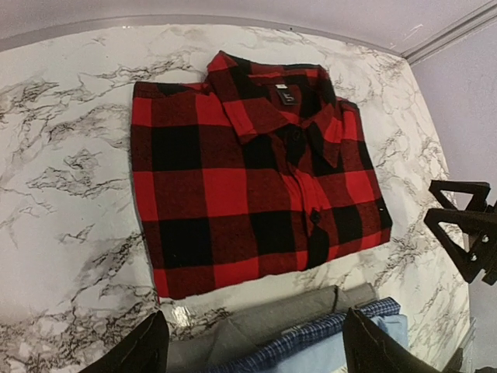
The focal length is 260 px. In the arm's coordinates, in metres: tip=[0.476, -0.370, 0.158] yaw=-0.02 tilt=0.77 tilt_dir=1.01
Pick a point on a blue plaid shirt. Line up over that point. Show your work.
Blue plaid shirt: pixel (320, 329)
Going straight down, the gripper lands at: (192, 288)
Offset right in the picture ≈ 0.105 m
Offset up in the picture ≈ -0.045 m
Picture right, in the arm's axes = (cos(yaw), sin(yaw)) = (cos(-0.02), sin(-0.02)) = (1.000, -0.020)
Picture up, in the arm's axes = (-sin(yaw), cos(yaw)) = (0.020, 1.000)
Move = offset right × picture right + offset up × picture up = 0.105 × (1.000, -0.020) + (-0.045) × (0.020, 1.000) = (0.104, -0.047) m
Goal = tip + move = (0.476, -0.370) + (0.104, -0.047) = (0.580, -0.417) m
Length of the move = √(0.104² + (-0.047)²) = 0.114 m
Lined up before moving (within 0.02 m)? 0.114 ≥ 0.02, so no
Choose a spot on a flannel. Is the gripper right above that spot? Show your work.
Flannel: pixel (256, 183)
Going straight down, the gripper lands at: (192, 288)
Offset right in the picture ≈ 0.051 m
Offset up in the picture ≈ 0.086 m
Picture right, in the arm's axes = (cos(yaw), sin(yaw)) = (cos(-0.02), sin(-0.02)) = (1.000, -0.020)
Picture up, in the arm's axes = (-sin(yaw), cos(yaw)) = (0.020, 1.000)
Move = offset right × picture right + offset up × picture up = 0.051 × (1.000, -0.020) + 0.086 × (0.020, 1.000) = (0.053, 0.085) m
Goal = tip + move = (0.476, -0.370) + (0.053, 0.085) = (0.529, -0.285) m
Length of the move = √(0.053² + 0.085²) = 0.100 m
Lined up (within 0.02 m)? 0.100 ≥ 0.02, so no
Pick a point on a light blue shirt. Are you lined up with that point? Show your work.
Light blue shirt: pixel (324, 357)
Going straight down, the gripper lands at: (192, 288)
Offset right in the picture ≈ 0.091 m
Offset up in the picture ≈ -0.060 m
Picture right, in the arm's axes = (cos(yaw), sin(yaw)) = (cos(-0.02), sin(-0.02)) = (1.000, -0.020)
Picture up, in the arm's axes = (-sin(yaw), cos(yaw)) = (0.020, 1.000)
Move = offset right × picture right + offset up × picture up = 0.091 × (1.000, -0.020) + (-0.060) × (0.020, 1.000) = (0.090, -0.062) m
Goal = tip + move = (0.476, -0.370) + (0.090, -0.062) = (0.566, -0.432) m
Length of the move = √(0.090² + (-0.062)²) = 0.109 m
Lined up (within 0.02 m)? 0.109 ≥ 0.02, so no
